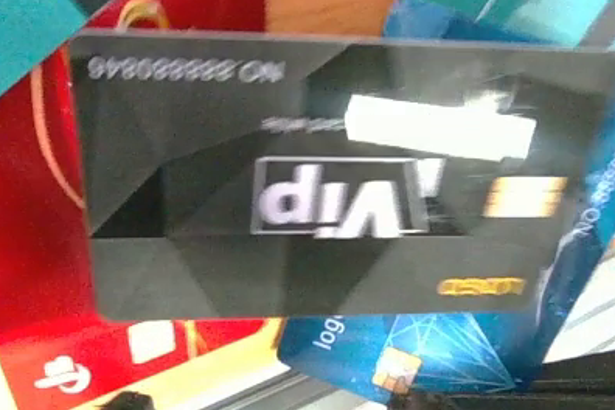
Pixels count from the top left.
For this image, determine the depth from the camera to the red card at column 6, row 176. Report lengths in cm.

The red card at column 6, row 176 sits about 8.9 cm away.

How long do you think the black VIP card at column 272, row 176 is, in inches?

close to 3.1 in

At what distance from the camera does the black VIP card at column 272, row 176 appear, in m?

Maybe 0.093 m.

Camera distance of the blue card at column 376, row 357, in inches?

Roughly 5.2 in from the viewpoint.

